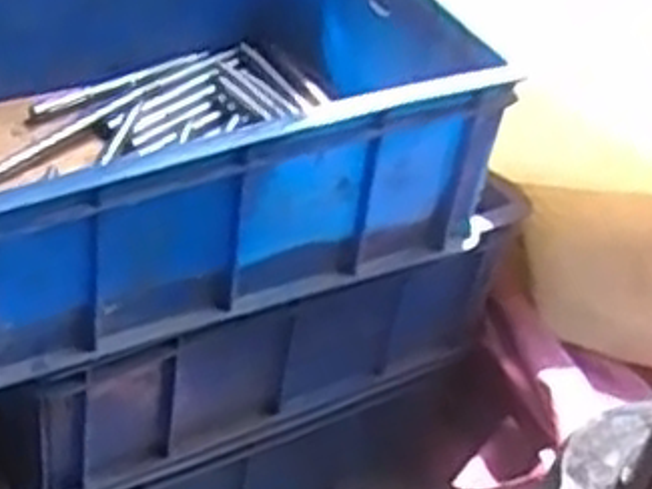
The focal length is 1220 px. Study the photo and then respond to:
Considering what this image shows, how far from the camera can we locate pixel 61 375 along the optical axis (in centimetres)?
72.5

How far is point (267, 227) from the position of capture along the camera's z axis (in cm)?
75.4

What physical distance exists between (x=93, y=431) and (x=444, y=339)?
0.950 feet

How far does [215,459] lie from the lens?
2.902ft

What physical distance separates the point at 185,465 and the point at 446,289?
9.06 inches

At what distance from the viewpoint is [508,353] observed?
94.8 centimetres

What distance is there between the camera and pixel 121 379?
2.568 ft

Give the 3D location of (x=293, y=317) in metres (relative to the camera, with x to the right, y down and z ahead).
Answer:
(-0.022, 0.049, 0.819)

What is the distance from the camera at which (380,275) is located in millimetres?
832

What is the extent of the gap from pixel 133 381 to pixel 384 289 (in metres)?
0.183

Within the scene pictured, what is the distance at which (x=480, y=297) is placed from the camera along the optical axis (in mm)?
947

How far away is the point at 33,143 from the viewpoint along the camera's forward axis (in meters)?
0.876

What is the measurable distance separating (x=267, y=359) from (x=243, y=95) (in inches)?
8.51

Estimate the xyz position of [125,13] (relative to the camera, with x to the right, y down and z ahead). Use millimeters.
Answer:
(-151, -175, 911)

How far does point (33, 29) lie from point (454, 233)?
33.4cm

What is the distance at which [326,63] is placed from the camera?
0.935 m

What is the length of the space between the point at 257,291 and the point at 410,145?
0.433ft

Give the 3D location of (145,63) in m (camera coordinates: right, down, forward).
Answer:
(-0.142, -0.144, 0.954)
